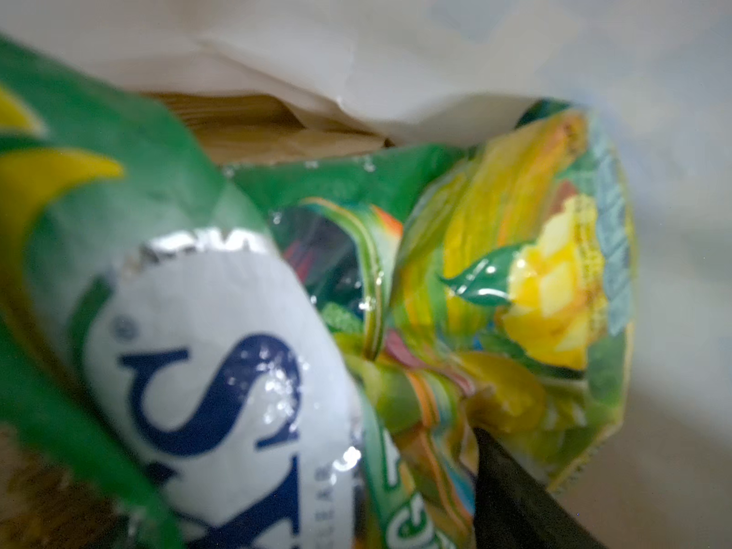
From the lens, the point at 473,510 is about 76 mm away.
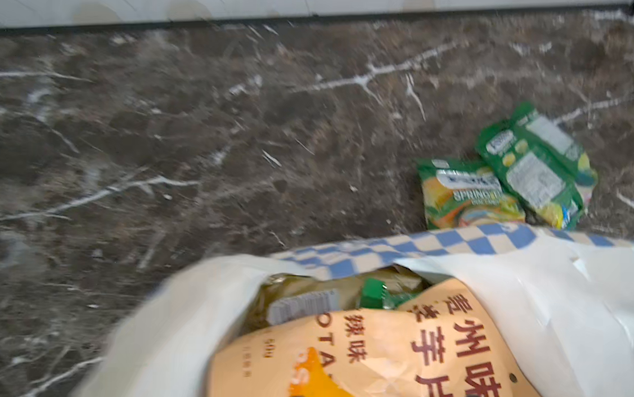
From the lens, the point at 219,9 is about 562 mm away.
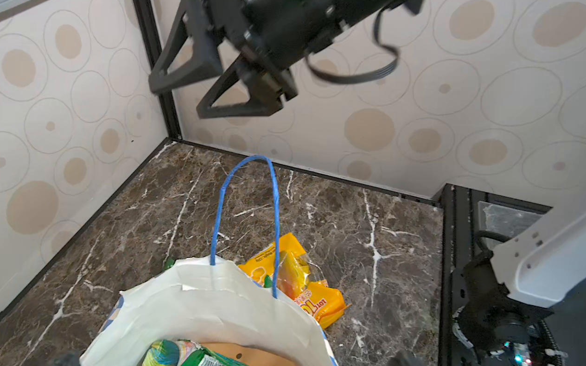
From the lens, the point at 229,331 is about 378 mm away.
